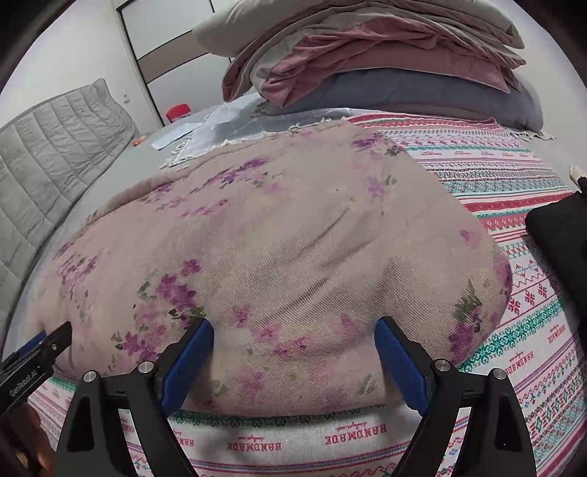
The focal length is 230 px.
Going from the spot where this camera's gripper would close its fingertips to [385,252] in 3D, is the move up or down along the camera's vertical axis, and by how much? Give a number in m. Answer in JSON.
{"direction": "up", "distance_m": 0.038}

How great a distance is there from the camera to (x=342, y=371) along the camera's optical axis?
95 millimetres

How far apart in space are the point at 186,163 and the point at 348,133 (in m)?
0.41

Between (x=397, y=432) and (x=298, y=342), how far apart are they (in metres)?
0.11

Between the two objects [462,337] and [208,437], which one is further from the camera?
[208,437]

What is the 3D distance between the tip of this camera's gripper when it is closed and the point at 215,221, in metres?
0.08

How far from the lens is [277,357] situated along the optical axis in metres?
0.10

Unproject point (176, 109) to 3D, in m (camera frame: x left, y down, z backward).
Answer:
(0.994, -1.233, -1.418)

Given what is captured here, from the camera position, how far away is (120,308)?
0.12 meters

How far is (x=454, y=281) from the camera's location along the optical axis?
9.7cm

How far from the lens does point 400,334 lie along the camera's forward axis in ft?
0.29

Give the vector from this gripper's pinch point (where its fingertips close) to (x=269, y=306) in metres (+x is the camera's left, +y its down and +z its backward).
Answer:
(0.013, -0.012, 0.021)

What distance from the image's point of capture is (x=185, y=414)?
5.63 inches

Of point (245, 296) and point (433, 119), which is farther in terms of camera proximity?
point (433, 119)

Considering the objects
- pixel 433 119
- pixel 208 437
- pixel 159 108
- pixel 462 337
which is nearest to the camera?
pixel 462 337

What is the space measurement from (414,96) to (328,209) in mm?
539

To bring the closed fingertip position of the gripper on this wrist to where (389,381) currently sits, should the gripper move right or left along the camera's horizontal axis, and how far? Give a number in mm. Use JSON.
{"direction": "right", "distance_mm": 46}

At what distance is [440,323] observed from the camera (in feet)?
0.30

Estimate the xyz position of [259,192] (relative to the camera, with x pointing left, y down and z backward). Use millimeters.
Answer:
(26, -48, -165)

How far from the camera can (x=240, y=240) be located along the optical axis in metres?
0.13

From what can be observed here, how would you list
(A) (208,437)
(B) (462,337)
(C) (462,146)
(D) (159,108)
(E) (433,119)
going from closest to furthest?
(B) (462,337)
(A) (208,437)
(C) (462,146)
(E) (433,119)
(D) (159,108)

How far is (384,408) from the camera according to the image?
0.12 m

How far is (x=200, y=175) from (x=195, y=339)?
212mm

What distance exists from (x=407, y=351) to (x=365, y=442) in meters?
0.10

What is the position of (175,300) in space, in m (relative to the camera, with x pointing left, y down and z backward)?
(0.068, 0.025, -0.115)

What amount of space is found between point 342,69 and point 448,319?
1.806 feet

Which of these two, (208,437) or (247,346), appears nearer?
(247,346)
